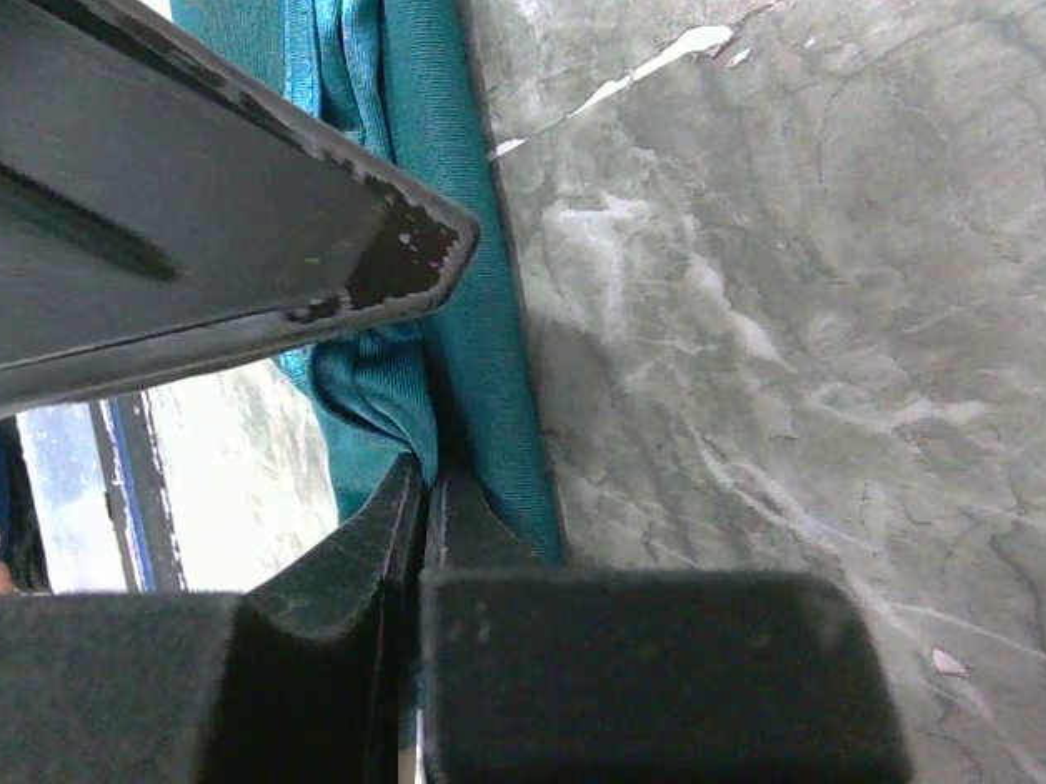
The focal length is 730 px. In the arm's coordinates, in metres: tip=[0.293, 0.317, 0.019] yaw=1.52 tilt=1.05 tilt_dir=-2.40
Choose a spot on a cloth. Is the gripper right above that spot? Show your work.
Cloth: at (413, 385)
Going straight down, the gripper lands at: (467, 463)
Gap right in the picture ≈ 0.004 m
Gap up in the picture ≈ 0.020 m
Picture right, in the arm's axes = (cos(yaw), sin(yaw)) = (cos(1.52), sin(1.52)) = (0.051, 0.999)
Picture up, in the arm's axes = (-sin(yaw), cos(yaw)) = (-0.999, 0.051)
Move = gap right * picture right + gap up * picture up = 0.004 * (0.051, 0.999) + 0.020 * (-0.999, 0.051) = (-0.020, 0.005) m
New position = tip + move = (0.293, 0.317) + (-0.020, 0.005) = (0.273, 0.322) m
Length of the move = sqrt((-0.020)^2 + 0.005^2) = 0.021 m
Lined up (within 0.02 m)? 0.021 >= 0.02, so no
